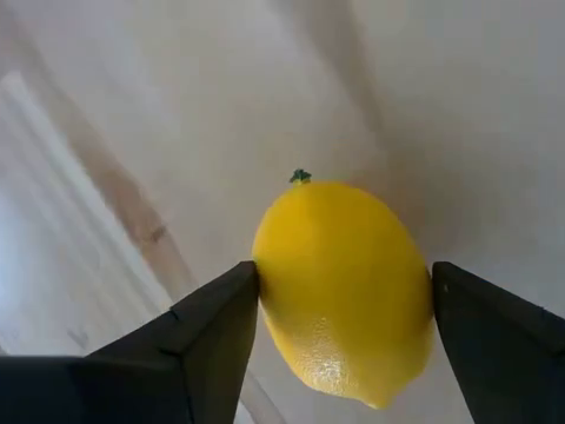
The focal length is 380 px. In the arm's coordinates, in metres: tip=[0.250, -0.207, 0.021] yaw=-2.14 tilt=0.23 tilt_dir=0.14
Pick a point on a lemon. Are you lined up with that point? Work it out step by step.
Lemon: pixel (344, 277)
Going straight down, the gripper lands at: (349, 282)
Offset right in the image ~ -0.002 m
Offset up in the image ~ 0.006 m
Image right, in the arm's axes = (cos(yaw), sin(yaw)) = (cos(-2.14), sin(-2.14)) = (-0.539, -0.842)
Image up, in the arm's axes = (-sin(yaw), cos(yaw)) = (0.842, -0.539)
Move = offset right * image right + offset up * image up = -0.002 * (-0.539, -0.842) + 0.006 * (0.842, -0.539) = (0.006, -0.002) m
New position = tip + move = (0.250, -0.207) + (0.006, -0.002) = (0.256, -0.209) m
Distance to move = sqrt(0.006**2 + (-0.002)**2) = 0.006 m
Lined up (within 0.02 m)? 0.006 < 0.02, so yes
